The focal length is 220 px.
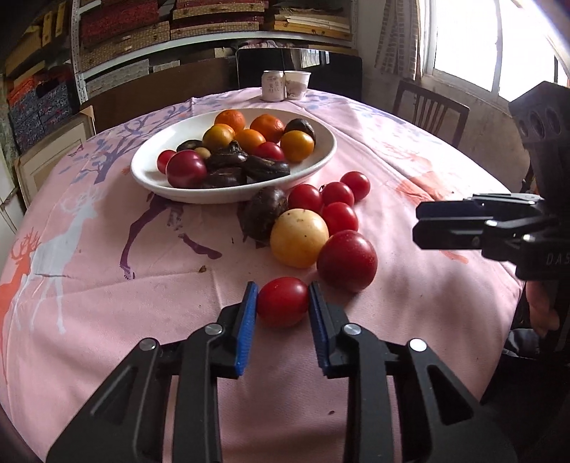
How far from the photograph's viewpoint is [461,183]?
0.823 ft

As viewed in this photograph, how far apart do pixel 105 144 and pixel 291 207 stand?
51.8 cm

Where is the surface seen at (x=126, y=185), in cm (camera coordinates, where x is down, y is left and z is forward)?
(-6.5, 20.7, 23.3)

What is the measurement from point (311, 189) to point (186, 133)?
24.2cm

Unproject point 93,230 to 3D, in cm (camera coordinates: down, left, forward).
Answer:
(-0.4, 20.9, 17.6)

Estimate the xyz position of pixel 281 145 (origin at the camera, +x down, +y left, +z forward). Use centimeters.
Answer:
(-10.1, 0.0, 23.5)

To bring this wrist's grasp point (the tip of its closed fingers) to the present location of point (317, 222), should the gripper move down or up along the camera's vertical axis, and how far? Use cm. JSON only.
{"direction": "up", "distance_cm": 4.3}

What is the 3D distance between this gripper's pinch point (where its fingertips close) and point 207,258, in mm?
66

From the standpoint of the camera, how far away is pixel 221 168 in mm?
195

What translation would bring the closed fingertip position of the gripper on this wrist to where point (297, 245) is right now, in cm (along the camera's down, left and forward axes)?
(-2.8, -1.0, 0.6)

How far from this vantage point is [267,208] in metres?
0.152

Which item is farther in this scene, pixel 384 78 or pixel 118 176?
pixel 384 78

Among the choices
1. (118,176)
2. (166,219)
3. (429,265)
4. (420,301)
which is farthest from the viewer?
(118,176)

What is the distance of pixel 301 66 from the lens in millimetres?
1088

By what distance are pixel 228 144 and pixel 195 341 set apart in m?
0.198

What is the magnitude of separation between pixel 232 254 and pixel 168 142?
22.7 centimetres

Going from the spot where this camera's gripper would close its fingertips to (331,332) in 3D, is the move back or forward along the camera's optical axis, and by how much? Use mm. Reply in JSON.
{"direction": "back", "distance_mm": 53}

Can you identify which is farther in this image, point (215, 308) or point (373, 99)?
point (373, 99)

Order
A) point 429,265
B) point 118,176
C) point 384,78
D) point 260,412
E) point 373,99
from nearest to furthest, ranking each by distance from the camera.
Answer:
point 260,412 → point 429,265 → point 118,176 → point 384,78 → point 373,99

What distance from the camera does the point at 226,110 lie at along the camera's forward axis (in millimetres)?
281

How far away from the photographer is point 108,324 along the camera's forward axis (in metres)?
0.112

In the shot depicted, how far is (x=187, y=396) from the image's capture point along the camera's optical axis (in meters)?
0.044

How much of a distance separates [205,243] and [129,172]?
21.0 centimetres

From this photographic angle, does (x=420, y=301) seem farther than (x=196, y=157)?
No

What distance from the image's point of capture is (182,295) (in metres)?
0.137

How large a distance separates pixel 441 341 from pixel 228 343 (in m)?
0.131

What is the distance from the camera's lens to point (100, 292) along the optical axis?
0.129 m
